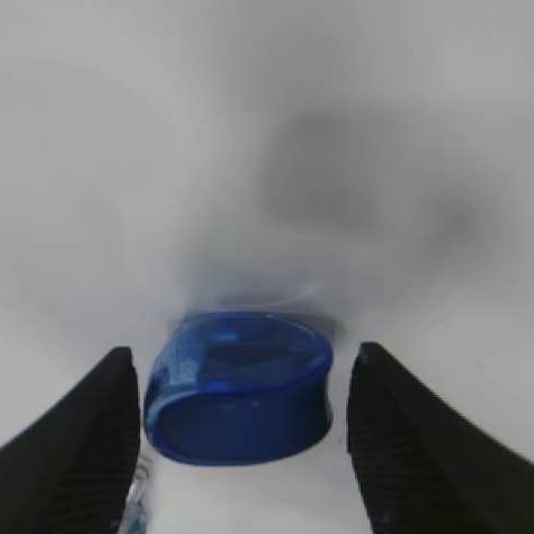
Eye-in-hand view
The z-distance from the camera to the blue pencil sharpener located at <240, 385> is 11 centimetres.
